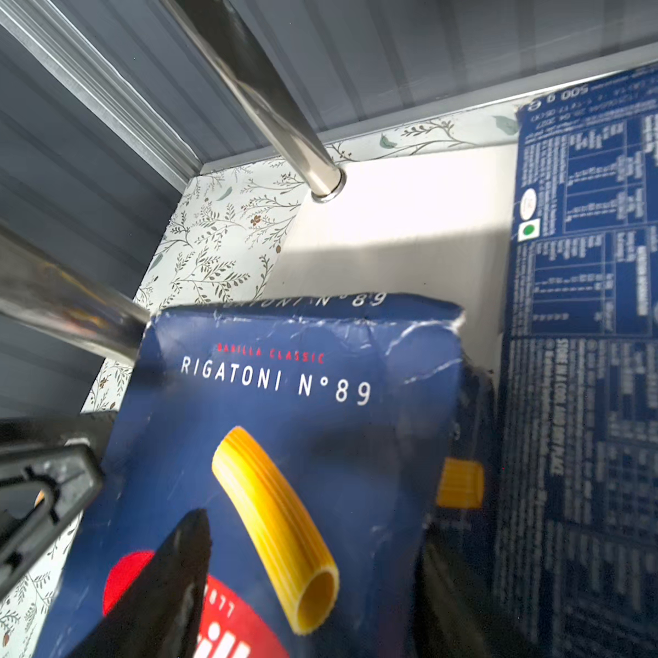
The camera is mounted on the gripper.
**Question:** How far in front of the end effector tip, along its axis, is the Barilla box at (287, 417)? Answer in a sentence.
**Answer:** Measured along the approach axis, the fingertips are short of the Barilla box at (287, 417) by 25 mm.

